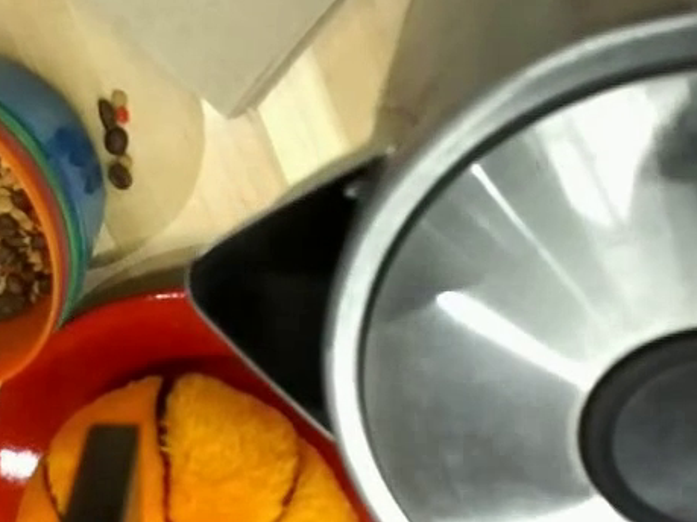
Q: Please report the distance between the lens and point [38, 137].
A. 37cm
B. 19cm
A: A.
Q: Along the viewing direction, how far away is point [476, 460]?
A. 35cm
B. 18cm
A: B.
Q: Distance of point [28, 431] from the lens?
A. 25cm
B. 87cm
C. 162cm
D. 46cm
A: D.
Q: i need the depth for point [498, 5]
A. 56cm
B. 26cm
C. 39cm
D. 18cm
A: D.
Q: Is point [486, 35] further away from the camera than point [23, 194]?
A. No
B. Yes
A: A.
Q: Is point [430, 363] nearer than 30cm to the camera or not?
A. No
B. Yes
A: B.
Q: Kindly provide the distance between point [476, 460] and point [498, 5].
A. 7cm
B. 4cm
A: A.
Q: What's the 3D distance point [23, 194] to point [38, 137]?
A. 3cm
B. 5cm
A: A.
